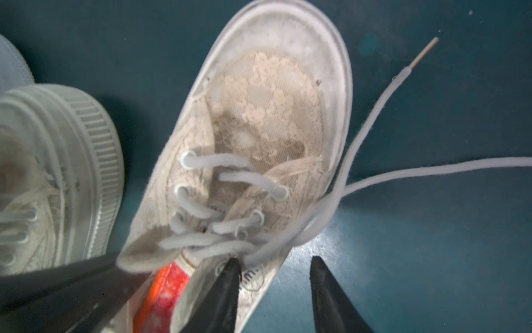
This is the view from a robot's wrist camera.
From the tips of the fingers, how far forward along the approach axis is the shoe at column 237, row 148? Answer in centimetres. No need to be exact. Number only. 4
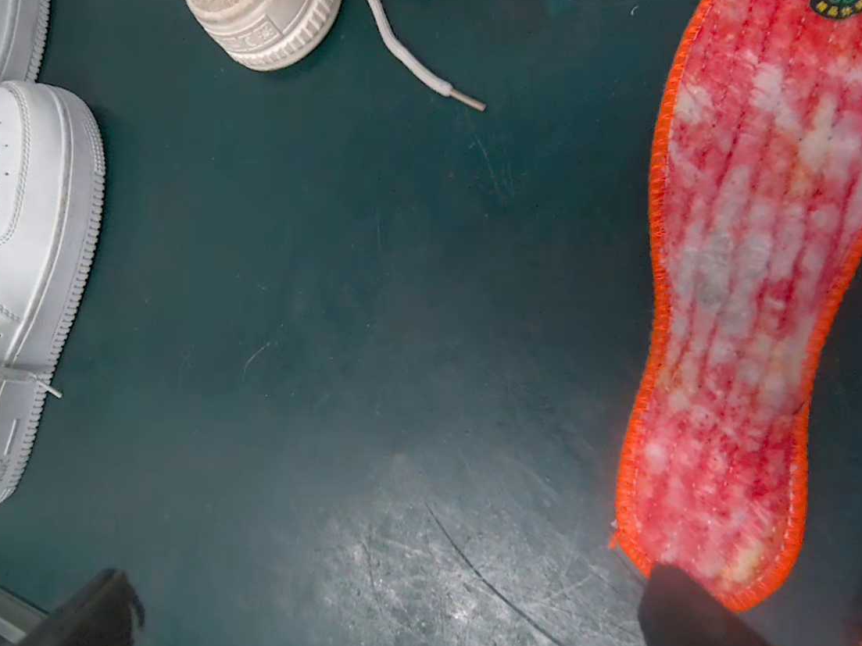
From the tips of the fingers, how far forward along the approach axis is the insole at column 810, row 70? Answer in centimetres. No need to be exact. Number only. 13
